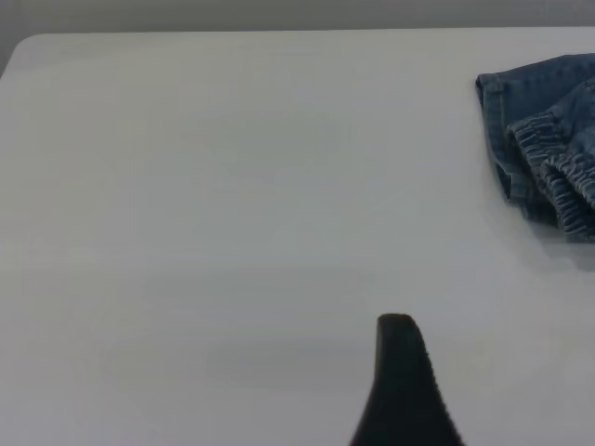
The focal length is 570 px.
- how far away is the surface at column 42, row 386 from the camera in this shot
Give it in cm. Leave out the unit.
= 45.4
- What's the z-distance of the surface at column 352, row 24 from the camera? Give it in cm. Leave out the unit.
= 78.5
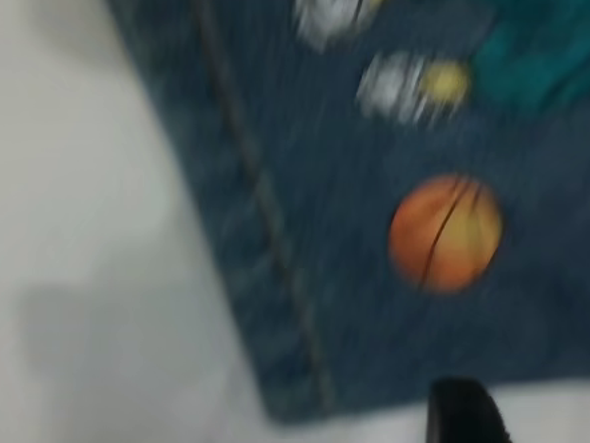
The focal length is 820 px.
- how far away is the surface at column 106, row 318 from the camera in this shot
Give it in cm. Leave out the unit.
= 21.9
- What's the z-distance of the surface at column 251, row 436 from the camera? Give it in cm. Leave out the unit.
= 23.8
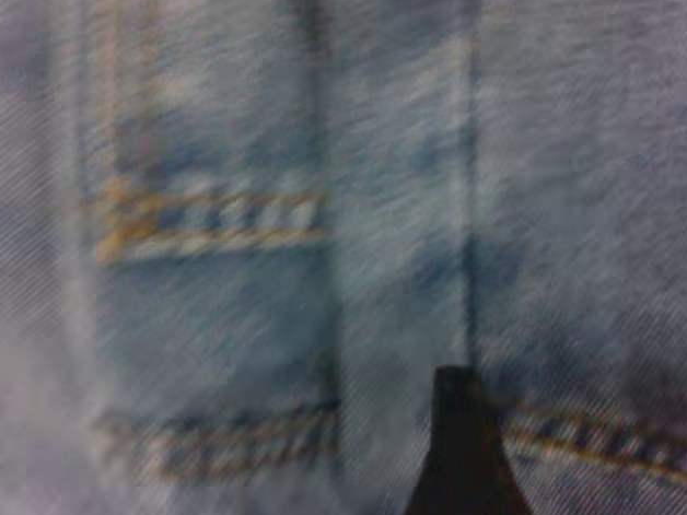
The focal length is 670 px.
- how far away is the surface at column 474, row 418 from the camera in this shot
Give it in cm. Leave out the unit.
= 10.4
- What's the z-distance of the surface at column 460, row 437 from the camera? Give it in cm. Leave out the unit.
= 9.8
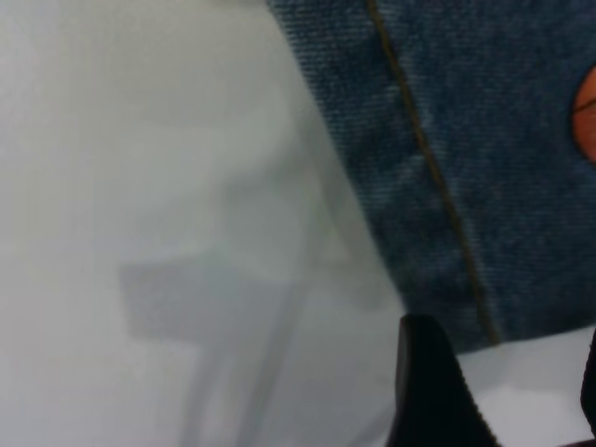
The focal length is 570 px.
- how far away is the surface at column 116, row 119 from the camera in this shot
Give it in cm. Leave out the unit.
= 11.8
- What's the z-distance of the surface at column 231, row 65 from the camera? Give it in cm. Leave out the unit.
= 11.4
